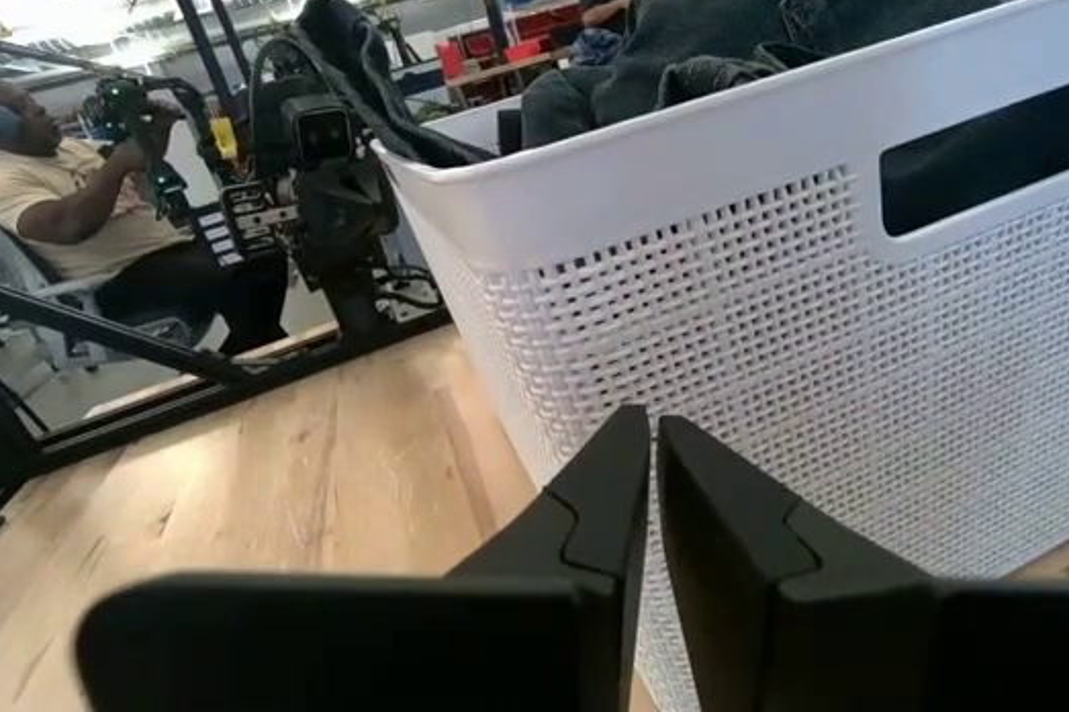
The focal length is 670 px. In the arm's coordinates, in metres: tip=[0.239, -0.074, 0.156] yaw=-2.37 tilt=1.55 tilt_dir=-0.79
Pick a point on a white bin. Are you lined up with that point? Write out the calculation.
White bin: at (949, 371)
Spot straight below the gripper: below the image
Offset right in the image ≈ 0.096 m
Offset up in the image ≈ 0.100 m
Image right, in the arm's axes = (cos(yaw), sin(yaw)) = (cos(-2.37), sin(-2.37)) = (-0.717, -0.697)
Image up, in the arm's axes = (-sin(yaw), cos(yaw)) = (0.697, -0.717)
Move = offset right × image right + offset up × image up = 0.096 × (-0.717, -0.697) + 0.100 × (0.697, -0.717) = (0.001, -0.139) m
New position = tip + move = (0.239, -0.074) + (0.001, -0.139) = (0.240, -0.213) m
Length of the move = √(0.001² + (-0.139)²) = 0.139 m
Lined up (within 0.02 m)? 0.139 ≥ 0.02, so no
